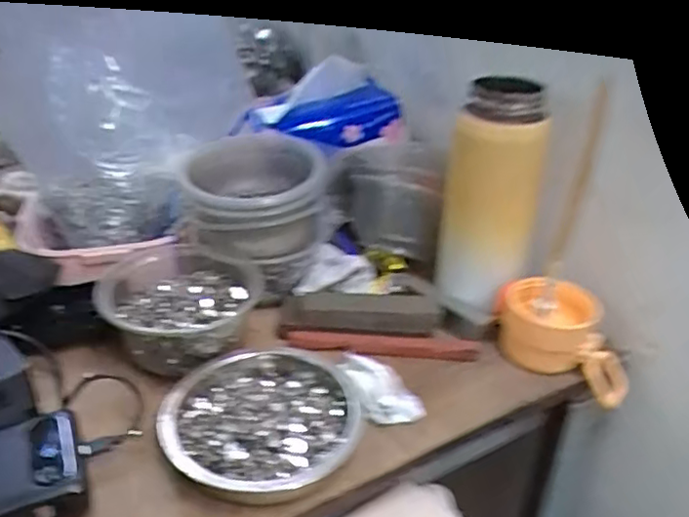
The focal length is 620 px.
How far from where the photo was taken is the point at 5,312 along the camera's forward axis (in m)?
0.47

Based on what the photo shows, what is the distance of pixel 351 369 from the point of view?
448 mm

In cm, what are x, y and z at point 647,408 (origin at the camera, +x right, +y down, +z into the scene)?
(25.0, 12.4, 51.1)

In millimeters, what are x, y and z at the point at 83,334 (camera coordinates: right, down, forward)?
(-206, 60, 489)

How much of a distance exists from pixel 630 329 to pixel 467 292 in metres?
0.13

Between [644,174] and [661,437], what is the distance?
23.9 cm

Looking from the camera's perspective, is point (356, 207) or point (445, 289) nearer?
point (445, 289)

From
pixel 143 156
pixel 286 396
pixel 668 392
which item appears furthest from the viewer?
pixel 143 156

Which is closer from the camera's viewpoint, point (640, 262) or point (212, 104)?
point (640, 262)

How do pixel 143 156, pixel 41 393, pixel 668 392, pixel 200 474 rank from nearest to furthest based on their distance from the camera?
pixel 200 474 < pixel 41 393 < pixel 668 392 < pixel 143 156

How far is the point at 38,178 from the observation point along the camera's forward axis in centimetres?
71.7

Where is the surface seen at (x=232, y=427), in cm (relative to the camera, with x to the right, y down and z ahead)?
(-6.8, 10.3, 37.7)

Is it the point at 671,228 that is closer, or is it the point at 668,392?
the point at 671,228

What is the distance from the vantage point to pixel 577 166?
1.349ft

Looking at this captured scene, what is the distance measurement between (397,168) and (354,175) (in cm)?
5.5

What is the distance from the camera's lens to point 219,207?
478 millimetres

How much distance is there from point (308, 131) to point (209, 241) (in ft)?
0.47

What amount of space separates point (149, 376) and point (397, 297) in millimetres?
200

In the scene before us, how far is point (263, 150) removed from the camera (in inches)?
21.61

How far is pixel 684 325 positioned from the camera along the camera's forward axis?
0.48m

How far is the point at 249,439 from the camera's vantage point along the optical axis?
14.53 inches

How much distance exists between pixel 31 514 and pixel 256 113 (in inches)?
15.31

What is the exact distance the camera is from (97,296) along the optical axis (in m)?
0.47
